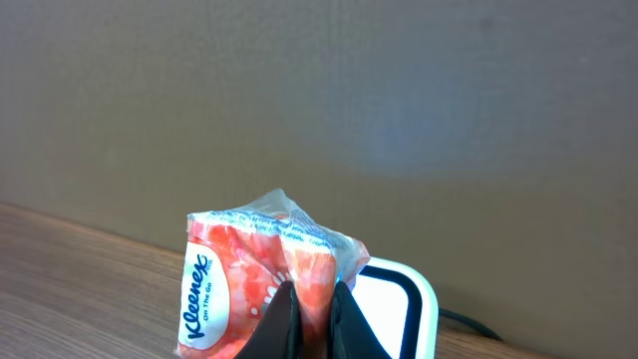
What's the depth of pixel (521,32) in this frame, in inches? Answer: 5.7 in.
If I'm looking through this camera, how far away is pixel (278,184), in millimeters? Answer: 239 mm.
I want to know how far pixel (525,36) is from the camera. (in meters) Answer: 0.144 m.
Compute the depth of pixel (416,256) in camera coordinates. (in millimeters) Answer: 219 mm.
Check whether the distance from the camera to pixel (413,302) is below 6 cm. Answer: No.
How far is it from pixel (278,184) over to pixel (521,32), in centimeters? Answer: 16.9 cm.
